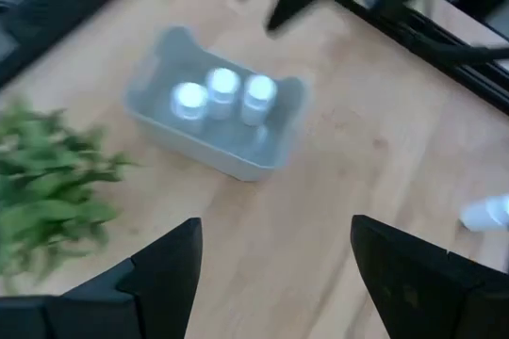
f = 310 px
To aim directly at the basket at pixel (155, 80), the end effector must shift, in its own camera frame, up.
The basket at pixel (155, 80) lies to the gripper's left.
The forward distance from the fingertips along the gripper's axis to the basket at pixel (155, 80) is 31 cm.
Relative to the end effector, the plant at pixel (32, 192) falls on the left.
